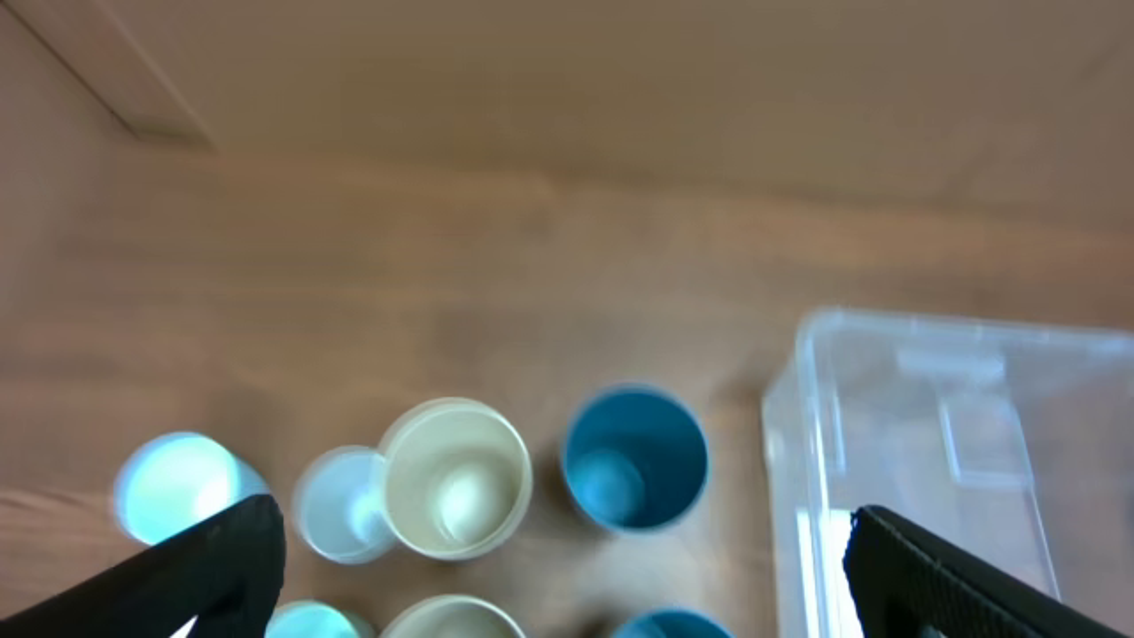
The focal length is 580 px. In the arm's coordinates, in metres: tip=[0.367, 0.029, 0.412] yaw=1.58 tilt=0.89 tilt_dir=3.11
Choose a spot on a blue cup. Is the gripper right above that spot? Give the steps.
Blue cup: pixel (635, 451)
Going straight down, the gripper lands at: (539, 573)
Offset right in the image ~ 0.075 m
Offset up in the image ~ 0.093 m
Image right, in the arm's axes = (cos(yaw), sin(yaw)) = (cos(1.58), sin(1.58)) = (-0.009, 1.000)
Image up, in the arm's axes = (-sin(yaw), cos(yaw)) = (-1.000, -0.009)
Move = offset right * image right + offset up * image up = 0.075 * (-0.009, 1.000) + 0.093 * (-1.000, -0.009) = (-0.094, 0.074) m
Goal = tip + move = (0.367, 0.029) + (-0.094, 0.074) = (0.273, 0.103) m
Length of the move = sqrt((-0.094)**2 + 0.074**2) = 0.120 m
Lined up (within 0.02 m)? 0.120 >= 0.02, so no
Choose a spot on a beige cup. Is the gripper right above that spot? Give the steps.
Beige cup: pixel (458, 463)
Going straight down, the gripper lands at: (539, 573)
Offset right in the image ~ -0.068 m
Offset up in the image ~ 0.081 m
Image right, in the arm's axes = (cos(yaw), sin(yaw)) = (cos(1.58), sin(1.58)) = (-0.009, 1.000)
Image up, in the arm's axes = (-sin(yaw), cos(yaw)) = (-1.000, -0.009)
Move = offset right * image right + offset up * image up = -0.068 * (-0.009, 1.000) + 0.081 * (-1.000, -0.009) = (-0.080, -0.069) m
Goal = tip + move = (0.367, 0.029) + (-0.080, -0.069) = (0.287, -0.040) m
Length of the move = sqrt((-0.080)**2 + (-0.069)**2) = 0.106 m
Lined up (within 0.02 m)? 0.106 >= 0.02, so no
